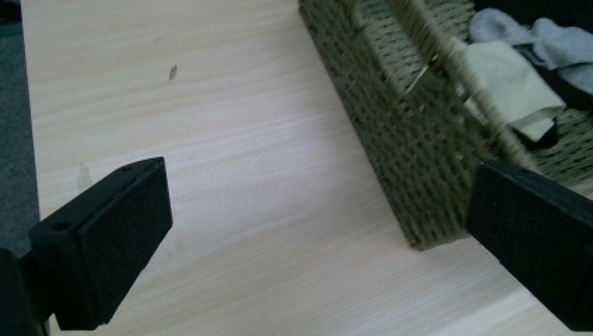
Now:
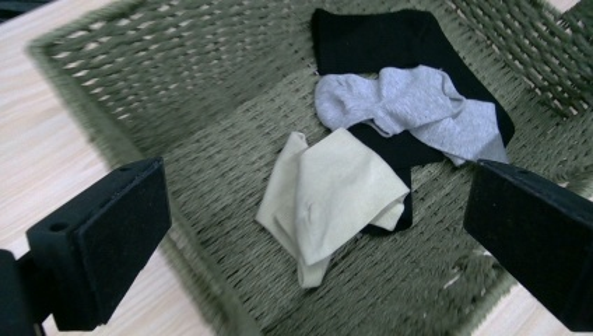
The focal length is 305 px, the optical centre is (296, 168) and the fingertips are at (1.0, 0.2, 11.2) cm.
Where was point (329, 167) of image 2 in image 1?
[492, 61]
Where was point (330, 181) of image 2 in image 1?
[494, 70]
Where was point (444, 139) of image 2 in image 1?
out of view
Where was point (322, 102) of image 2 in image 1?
[478, 28]
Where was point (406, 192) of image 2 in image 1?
[559, 105]
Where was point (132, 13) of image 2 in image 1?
out of view
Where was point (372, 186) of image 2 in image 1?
[529, 91]
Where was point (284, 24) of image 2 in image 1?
out of view
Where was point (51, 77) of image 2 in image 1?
out of view
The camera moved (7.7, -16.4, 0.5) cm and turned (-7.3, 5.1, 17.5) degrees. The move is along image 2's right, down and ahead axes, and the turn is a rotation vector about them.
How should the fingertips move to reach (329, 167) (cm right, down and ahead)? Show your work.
Match in image 1: (492, 61)
Lens distortion: small
With the camera's turn undone = (492, 61) rotated by (7.3, -5.1, -17.5) degrees = (420, -30)
Parallax in y = -30 - 167 = -197 px
Pixels from centre = -30 - 168 = -198 px
Depth = (focal length · move down - pixels from centre · move ahead) / parallax = (305 · (-16.4) - (-198) · 0.5) / (-197) = (-5002 - (-99)) / (-197) = -4903 / (-197) = 24.9 cm
Right of the camera = (x - centre x) · depth / focal length = (329 - 296) · 24.9 / 305 = 2.7 cm
Down from the camera = (y - centre y) · depth / focal length = (167 - 168) · 24.9 / 305 = -0.1 cm
Offset = (right, down, depth) - fingertips = (2.7, -0.1, 24.9) - (1.0, 0.2, 11.2) = (1.7, -0.3, 13.7) cm
Between the fingers? no
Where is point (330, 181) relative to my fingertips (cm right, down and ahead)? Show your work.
Match in image 1: (494, 70)
Lens distortion: small
With the camera's turn undone = (494, 70) rotated by (7.3, -5.1, -17.5) degrees = (424, -21)
Parallax in y = -21 - 181 = -202 px
Pixels from centre = -21 - 168 = -189 px
Depth = (focal length · move down - pixels from centre · move ahead) / parallax = (305 · (-16.4) - (-189) · 0.5) / (-202) = (-5002 - (-94.5)) / (-202) = -4907.5 / (-202) = 24.3 cm
Right of the camera = (x - centre x) · depth / focal length = (330 - 296) · 24.3 / 305 = 2.7 cm
Down from the camera = (y - centre y) · depth / focal length = (181 - 168) · 24.3 / 305 = 1.0 cm
Offset = (right, down, depth) - fingertips = (2.7, 1.0, 24.3) - (1.0, 0.2, 11.2) = (1.7, 0.8, 13.1) cm
Between the fingers? no
